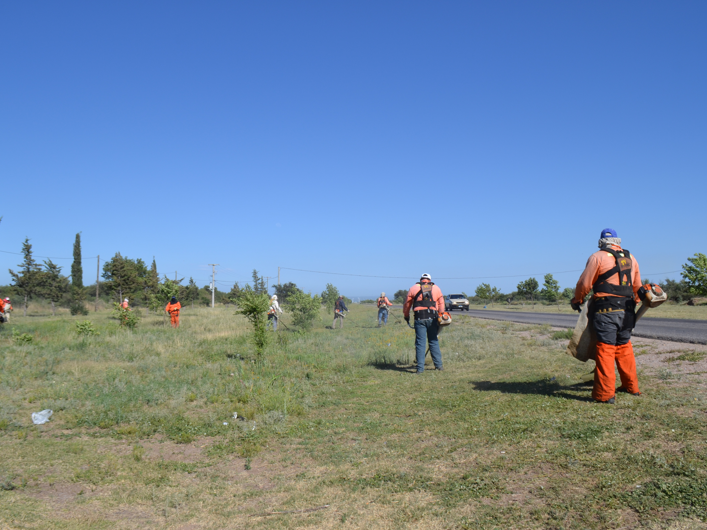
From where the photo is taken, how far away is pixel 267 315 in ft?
49.4

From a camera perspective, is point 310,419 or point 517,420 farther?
point 310,419

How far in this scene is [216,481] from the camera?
480 cm

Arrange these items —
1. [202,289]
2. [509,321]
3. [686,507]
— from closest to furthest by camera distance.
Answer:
[686,507] < [509,321] < [202,289]

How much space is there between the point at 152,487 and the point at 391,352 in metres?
8.60

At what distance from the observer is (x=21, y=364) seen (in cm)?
1138

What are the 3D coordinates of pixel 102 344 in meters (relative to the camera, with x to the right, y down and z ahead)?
(-8.06, 2.56, 15.55)

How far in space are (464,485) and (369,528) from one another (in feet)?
3.09

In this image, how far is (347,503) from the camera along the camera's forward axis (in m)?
3.95

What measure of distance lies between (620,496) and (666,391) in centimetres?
297

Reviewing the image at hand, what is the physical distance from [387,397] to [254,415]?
2.18 meters

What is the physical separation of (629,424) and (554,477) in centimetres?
136

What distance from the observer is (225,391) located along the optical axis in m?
8.94

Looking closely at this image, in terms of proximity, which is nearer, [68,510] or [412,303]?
[68,510]

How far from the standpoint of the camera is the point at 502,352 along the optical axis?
1121cm

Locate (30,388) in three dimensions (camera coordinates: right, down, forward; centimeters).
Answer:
(-606, 231, 909)

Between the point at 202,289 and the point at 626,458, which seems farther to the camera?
the point at 202,289

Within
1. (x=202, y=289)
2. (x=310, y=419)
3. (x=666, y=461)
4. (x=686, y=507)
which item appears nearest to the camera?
(x=686, y=507)

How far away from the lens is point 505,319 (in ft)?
86.9

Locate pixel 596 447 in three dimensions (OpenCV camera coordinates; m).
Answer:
(2.13, 1.60, 4.18)

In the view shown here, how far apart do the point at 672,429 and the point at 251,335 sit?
1376 cm

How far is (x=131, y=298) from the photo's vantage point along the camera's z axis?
47.1 m

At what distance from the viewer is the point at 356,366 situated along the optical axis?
11.3 m
